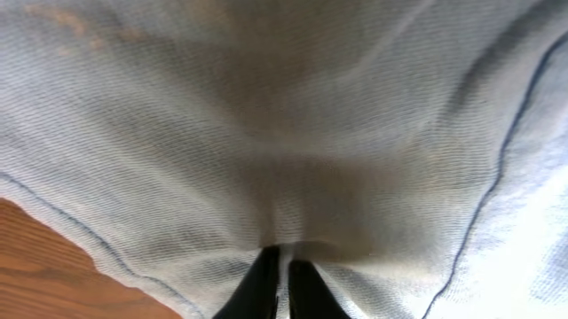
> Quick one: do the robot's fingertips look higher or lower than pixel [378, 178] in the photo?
lower
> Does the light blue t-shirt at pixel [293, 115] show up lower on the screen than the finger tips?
no
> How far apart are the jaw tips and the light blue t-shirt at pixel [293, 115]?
around 5.1 cm
